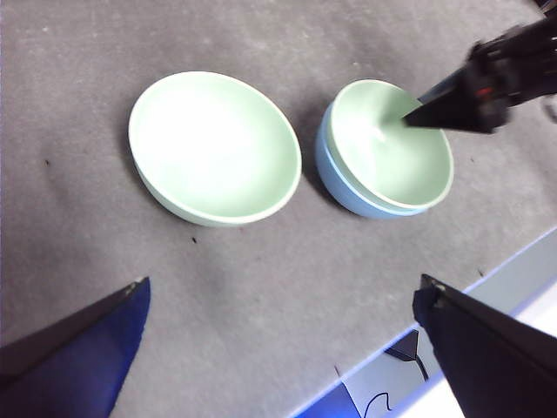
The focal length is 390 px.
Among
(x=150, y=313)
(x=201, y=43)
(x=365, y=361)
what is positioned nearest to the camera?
(x=150, y=313)

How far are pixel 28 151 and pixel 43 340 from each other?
0.870 ft

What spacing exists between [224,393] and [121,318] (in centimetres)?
20.6

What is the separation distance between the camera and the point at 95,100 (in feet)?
1.121

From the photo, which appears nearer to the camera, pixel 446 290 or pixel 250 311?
pixel 446 290

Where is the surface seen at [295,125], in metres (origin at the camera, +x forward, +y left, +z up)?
(0.426, -0.011, 0.090)

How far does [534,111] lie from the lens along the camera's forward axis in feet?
2.151

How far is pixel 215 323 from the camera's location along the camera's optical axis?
0.305 metres

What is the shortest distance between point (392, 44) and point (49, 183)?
0.477 m

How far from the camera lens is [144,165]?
281 millimetres

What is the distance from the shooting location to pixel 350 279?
0.372 meters

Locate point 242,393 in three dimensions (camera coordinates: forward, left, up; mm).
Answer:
(292, 31, -135)

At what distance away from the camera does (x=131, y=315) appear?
0.375 feet

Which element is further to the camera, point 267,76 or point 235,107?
point 267,76

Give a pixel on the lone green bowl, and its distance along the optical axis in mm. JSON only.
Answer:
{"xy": [213, 144], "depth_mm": 358}

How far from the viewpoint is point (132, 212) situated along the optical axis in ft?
1.033

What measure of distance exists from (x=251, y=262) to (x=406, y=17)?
487 mm

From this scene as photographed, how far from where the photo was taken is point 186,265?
12.40 inches
